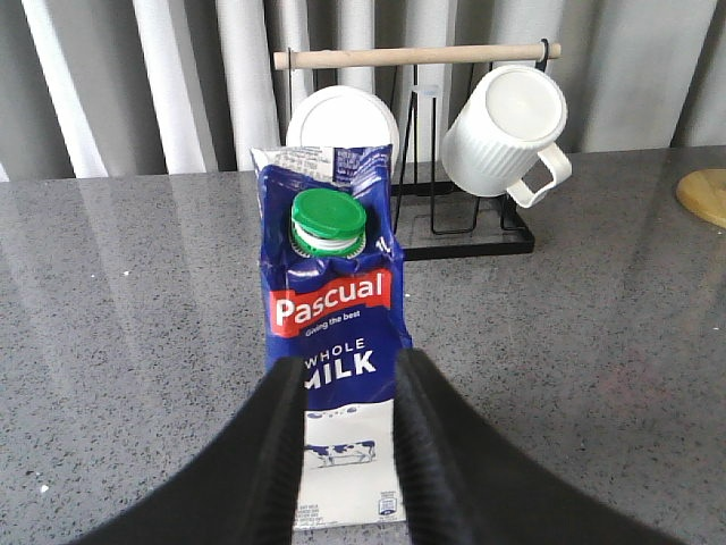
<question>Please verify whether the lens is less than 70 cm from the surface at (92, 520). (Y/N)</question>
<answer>Y</answer>
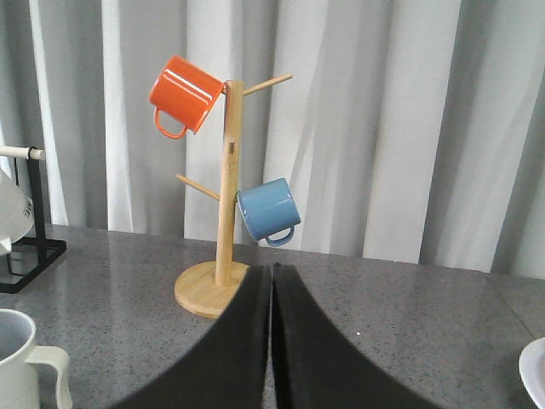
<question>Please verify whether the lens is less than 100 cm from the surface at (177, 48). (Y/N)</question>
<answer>Y</answer>
